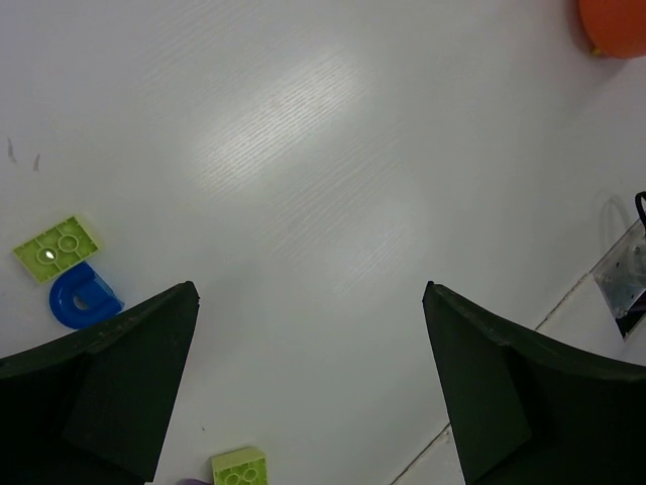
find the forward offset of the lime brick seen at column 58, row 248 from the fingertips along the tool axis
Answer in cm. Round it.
Approximately 10 cm.
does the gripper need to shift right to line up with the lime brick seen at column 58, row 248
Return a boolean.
false
